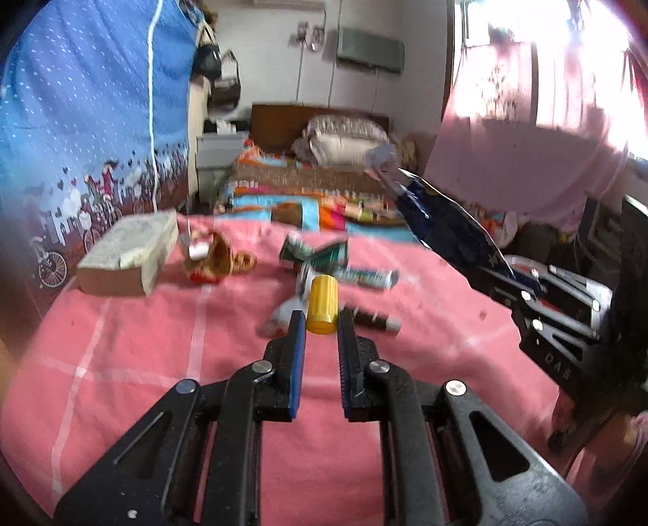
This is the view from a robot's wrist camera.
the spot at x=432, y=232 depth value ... 161 millimeters
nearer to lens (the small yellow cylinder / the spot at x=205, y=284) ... the small yellow cylinder
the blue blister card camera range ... not visible
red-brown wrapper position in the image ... x=215, y=259
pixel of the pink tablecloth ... x=122, y=364
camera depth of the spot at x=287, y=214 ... 569 millimeters
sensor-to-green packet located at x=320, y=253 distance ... 224 millimeters
